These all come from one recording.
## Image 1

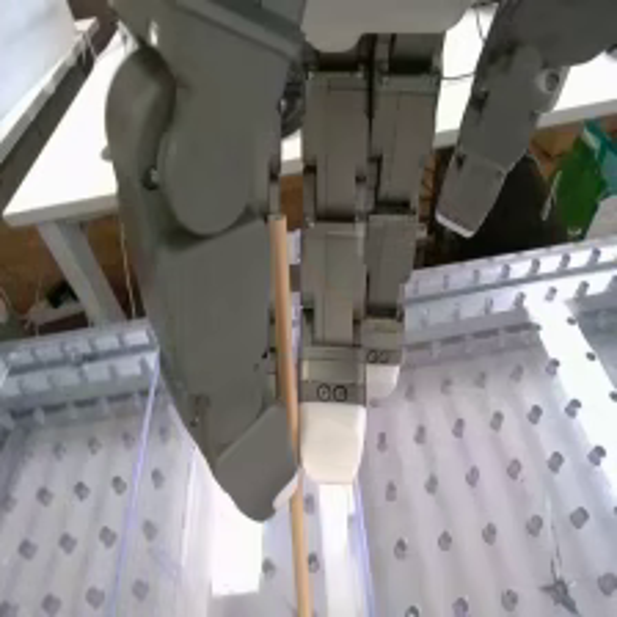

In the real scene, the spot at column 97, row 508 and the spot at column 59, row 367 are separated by 4.1 in, point to point.
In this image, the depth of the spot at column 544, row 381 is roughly 10.3 in.
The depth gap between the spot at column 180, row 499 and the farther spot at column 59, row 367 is 1.8 in.
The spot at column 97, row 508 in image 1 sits 10.4 in from the camera.
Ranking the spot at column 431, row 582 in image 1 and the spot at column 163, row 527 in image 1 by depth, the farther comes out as the spot at column 163, row 527 in image 1.
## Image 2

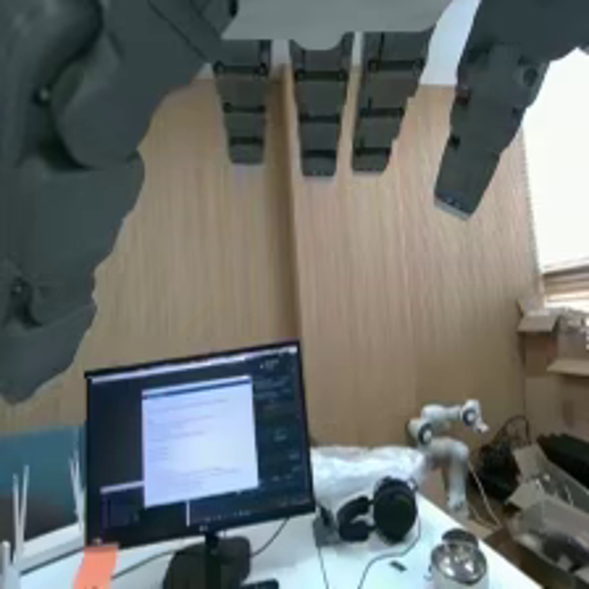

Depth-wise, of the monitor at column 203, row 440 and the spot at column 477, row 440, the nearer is the monitor at column 203, row 440.
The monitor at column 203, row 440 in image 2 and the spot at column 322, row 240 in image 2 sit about 76.4 in from each other.
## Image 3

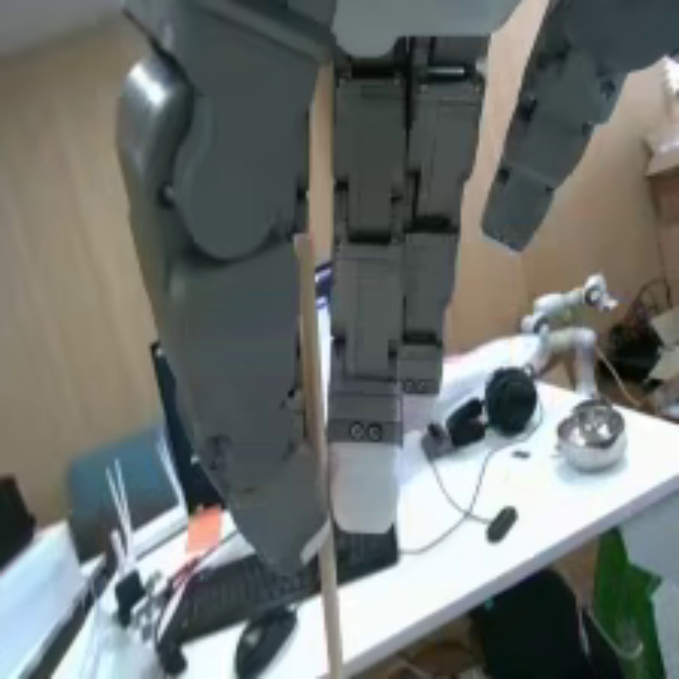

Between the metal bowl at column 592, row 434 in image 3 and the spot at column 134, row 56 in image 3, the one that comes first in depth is the metal bowl at column 592, row 434 in image 3.
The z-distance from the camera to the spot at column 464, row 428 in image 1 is 9.8 in.
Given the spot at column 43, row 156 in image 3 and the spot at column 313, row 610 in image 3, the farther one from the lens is the spot at column 43, row 156 in image 3.
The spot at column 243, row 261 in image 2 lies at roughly 105.2 in from the camera.
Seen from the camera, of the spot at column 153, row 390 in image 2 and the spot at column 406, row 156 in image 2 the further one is the spot at column 406, row 156 in image 2.
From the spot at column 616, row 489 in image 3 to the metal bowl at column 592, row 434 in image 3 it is 3.6 in.
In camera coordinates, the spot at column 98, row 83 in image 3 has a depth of 91.1 in.
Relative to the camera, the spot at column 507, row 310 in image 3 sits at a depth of 105.0 in.
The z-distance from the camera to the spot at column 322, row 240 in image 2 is 106.3 in.
